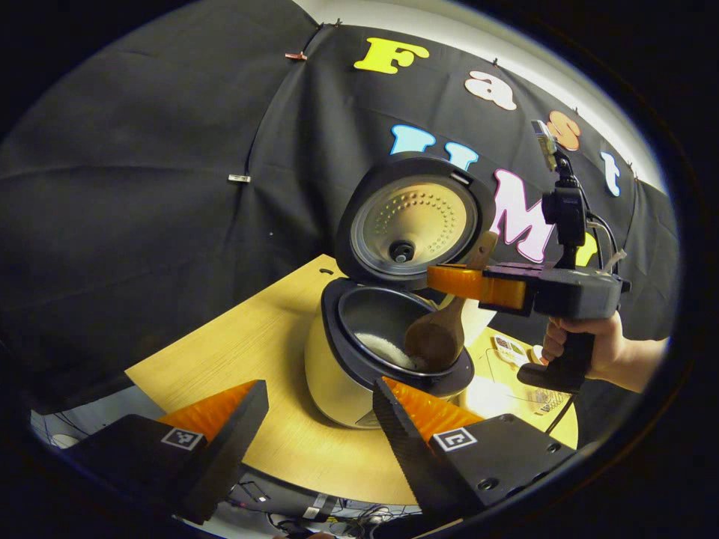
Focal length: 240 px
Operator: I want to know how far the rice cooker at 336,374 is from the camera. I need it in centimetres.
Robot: It's 23.3 centimetres away.
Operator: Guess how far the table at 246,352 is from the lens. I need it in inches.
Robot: Roughly 13.4 inches from the viewpoint.
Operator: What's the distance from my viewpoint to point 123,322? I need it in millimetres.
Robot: Estimated at 459 millimetres.
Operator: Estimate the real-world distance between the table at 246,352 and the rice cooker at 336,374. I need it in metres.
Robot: Around 0.194 metres.
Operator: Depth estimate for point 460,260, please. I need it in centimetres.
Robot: Maybe 40.2 centimetres.
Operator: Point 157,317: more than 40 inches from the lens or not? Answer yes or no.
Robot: No.
